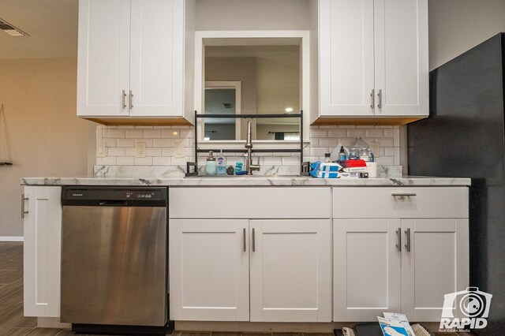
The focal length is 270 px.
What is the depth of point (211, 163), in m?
2.10
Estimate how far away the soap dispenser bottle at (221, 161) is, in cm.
215.5
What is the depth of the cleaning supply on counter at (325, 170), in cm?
171.9
